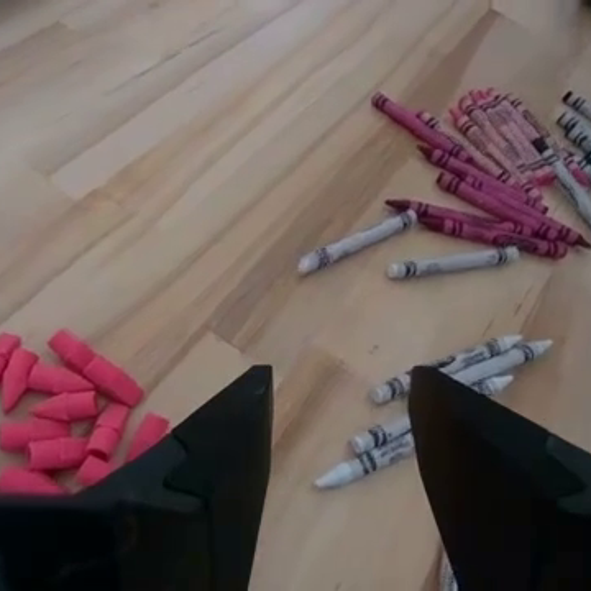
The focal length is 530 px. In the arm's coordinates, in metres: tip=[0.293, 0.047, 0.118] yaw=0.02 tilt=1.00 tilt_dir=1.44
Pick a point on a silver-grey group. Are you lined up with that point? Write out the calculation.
Silver-grey group: pixel (504, 361)
Where the gripper would land, going straight down: (250, 531)
Gap right in the image ≈ 0.121 m
Gap up in the image ≈ 0.083 m
Image right, in the arm's axes = (cos(yaw), sin(yaw)) = (cos(0.02), sin(0.02)) = (1.000, 0.020)
Image up, in the arm's axes = (-sin(yaw), cos(yaw)) = (-0.020, 1.000)
Move = gap right × image right + gap up × image up = 0.121 × (1.000, 0.020) + 0.083 × (-0.020, 1.000) = (0.119, 0.085) m
New position = tip + move = (0.293, 0.047) + (0.119, 0.085) = (0.412, 0.132) m
Distance to move = √(0.119² + 0.085²) = 0.146 m
Lined up (within 0.02 m)? 0.146 ≥ 0.02, so no
